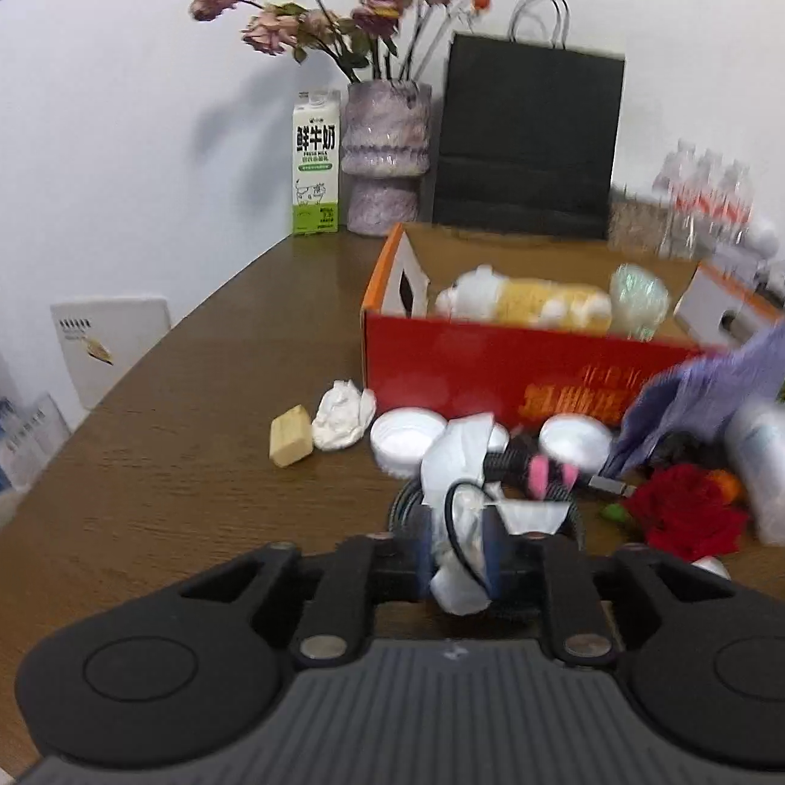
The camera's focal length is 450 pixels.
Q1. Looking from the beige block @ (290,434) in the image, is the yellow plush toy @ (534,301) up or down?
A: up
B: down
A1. A

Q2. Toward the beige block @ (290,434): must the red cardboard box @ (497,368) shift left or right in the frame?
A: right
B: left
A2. B

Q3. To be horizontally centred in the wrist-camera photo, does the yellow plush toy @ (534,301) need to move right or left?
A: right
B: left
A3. B

